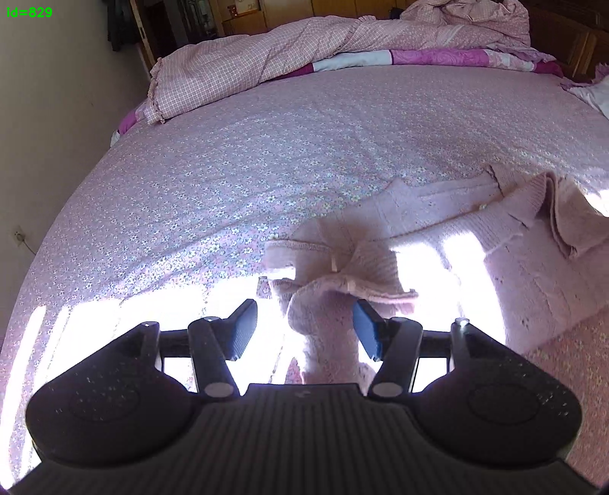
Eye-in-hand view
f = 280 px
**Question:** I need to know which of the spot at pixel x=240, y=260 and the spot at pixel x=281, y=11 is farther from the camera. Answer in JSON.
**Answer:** {"answer": "spot at pixel x=281, y=11"}

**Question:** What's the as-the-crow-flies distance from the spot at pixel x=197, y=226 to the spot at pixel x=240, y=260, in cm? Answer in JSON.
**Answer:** {"answer_cm": 10.5}

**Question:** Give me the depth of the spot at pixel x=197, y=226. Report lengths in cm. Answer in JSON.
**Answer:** {"answer_cm": 37.2}

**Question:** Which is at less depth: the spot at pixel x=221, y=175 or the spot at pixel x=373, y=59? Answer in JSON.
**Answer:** {"answer": "spot at pixel x=221, y=175"}

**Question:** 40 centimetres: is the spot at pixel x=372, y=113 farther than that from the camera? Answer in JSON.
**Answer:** {"answer": true}

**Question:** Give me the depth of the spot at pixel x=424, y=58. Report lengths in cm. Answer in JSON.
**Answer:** {"answer_cm": 83.1}

